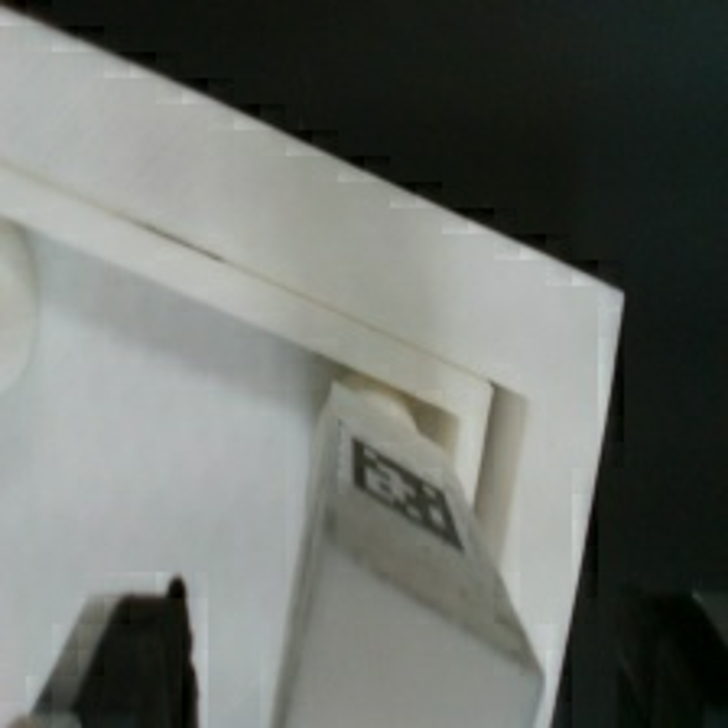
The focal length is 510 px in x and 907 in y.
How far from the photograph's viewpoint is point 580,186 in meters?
0.153

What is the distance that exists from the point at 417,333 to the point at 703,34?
0.337 ft

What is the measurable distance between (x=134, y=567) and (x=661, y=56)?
177 mm

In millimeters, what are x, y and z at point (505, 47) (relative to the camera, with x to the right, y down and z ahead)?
(39, -51, 149)

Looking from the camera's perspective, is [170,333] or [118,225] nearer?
[118,225]

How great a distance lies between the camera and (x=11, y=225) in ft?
0.443

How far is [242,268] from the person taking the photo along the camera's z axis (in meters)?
0.123

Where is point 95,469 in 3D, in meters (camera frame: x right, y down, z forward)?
(-0.080, 0.018, 0.151)

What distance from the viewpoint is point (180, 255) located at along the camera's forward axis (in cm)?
12.2

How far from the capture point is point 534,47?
0.149 m

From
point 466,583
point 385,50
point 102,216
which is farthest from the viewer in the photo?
point 385,50

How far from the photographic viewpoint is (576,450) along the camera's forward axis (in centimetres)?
13.0

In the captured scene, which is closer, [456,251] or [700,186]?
[456,251]

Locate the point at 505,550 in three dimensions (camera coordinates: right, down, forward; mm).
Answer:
(35, 28, 132)

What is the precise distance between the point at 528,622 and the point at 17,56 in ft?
0.477

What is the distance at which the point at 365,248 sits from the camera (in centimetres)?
12.4

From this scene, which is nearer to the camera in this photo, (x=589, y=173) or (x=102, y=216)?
(x=102, y=216)

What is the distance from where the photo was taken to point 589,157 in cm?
15.2

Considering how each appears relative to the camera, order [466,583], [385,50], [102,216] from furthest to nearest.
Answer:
[385,50] > [102,216] > [466,583]

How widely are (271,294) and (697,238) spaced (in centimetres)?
12.7

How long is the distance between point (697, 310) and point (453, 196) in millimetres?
77

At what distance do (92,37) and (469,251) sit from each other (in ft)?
0.358

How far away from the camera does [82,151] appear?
0.393 feet
